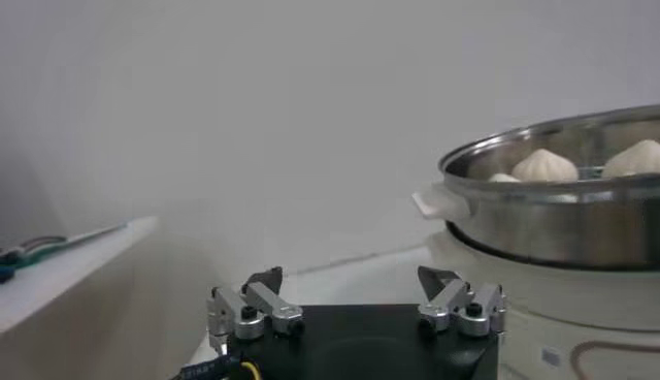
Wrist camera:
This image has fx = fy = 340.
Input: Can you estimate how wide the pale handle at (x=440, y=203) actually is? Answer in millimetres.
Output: About 55 mm.
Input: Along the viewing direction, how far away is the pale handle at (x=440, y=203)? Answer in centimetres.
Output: About 34.8 cm.
